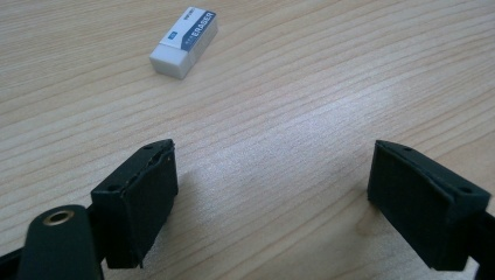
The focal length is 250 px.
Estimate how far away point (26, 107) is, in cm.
12.2
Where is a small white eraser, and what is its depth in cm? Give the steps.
Pixel: (182, 44)
Opposite edges: (170, 30), (201, 54)
Span in the image = sqrt((201 - 170)^2 + (54 - 30)^2) = 39 px
True span ≈ 2.0 cm
Distance = focal length * true span / span in the image = 250 * 2.0 / 39 = 12.8 cm
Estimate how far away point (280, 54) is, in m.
0.139
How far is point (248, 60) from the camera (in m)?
0.137
